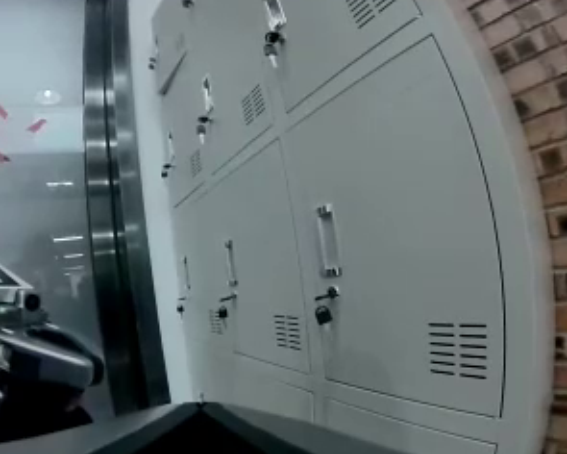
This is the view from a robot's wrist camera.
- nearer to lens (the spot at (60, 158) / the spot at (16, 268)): The spot at (16, 268)
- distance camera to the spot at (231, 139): 64.6cm
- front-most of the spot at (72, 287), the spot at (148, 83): The spot at (72, 287)
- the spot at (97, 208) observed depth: 95.1cm
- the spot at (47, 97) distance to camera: 92.8cm
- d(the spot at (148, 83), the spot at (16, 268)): 85.5cm
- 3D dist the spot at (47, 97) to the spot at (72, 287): 81.9cm
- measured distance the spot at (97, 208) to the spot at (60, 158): 25.9cm
